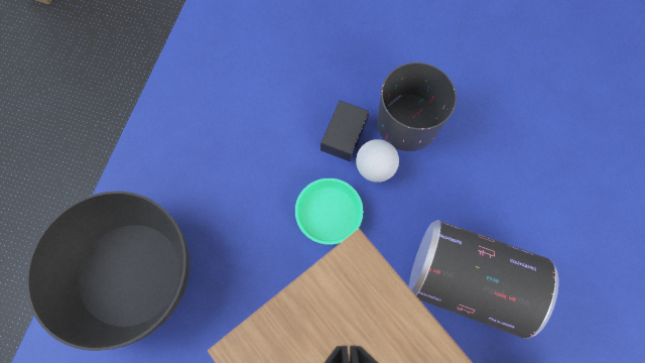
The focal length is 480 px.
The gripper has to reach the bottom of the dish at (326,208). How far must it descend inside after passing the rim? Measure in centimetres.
1.2
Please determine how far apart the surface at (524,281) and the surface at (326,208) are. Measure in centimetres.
19.5
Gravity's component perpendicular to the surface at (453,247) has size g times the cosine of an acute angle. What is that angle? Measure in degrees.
14
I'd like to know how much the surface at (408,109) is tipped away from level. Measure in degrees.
0
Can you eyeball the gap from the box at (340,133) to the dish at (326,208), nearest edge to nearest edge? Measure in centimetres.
2.7
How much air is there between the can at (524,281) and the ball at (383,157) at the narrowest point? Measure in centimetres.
6.1
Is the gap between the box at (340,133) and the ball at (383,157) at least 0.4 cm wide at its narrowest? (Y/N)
Y.
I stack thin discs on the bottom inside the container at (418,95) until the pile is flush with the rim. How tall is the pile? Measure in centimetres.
5.8
